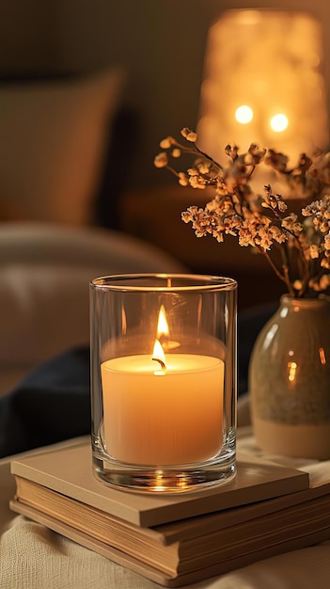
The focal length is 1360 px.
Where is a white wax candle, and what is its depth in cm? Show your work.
Position in the image: (163, 408)
Edge pixels: (103, 412), (222, 405)
Apparent span = sqrt((222 - 103)^2 + (412 - 405)^2) = 119 px
Actual span: about 6.1 cm
Depth = focal length * actual span / apparent span = 1360 * 6.1 / 119 = 69.7 cm
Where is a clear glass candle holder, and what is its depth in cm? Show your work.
Position in the image: (164, 381)
Edge pixels: (162, 274), (164, 490)
Apparent span = sqrt((164 - 162)^2 + (490 - 274)^2) = 216 px
Actual span: about 11.2 cm
Depth = focal length * actual span / apparent span = 1360 * 11.2 / 216 = 70.5 cm
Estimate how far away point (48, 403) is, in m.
0.920
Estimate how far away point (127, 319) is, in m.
0.712
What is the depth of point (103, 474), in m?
0.700
